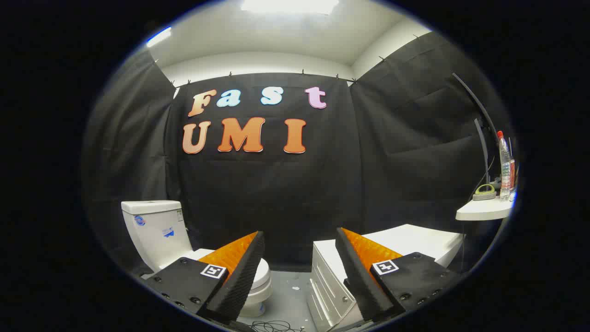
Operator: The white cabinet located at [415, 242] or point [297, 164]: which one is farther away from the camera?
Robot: point [297, 164]
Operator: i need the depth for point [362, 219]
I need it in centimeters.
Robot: 113.6
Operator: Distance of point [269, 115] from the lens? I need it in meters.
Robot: 1.210
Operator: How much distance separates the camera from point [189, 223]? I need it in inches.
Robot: 43.8
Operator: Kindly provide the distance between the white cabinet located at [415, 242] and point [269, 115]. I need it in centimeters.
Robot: 137.9
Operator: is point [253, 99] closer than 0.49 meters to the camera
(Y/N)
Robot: N
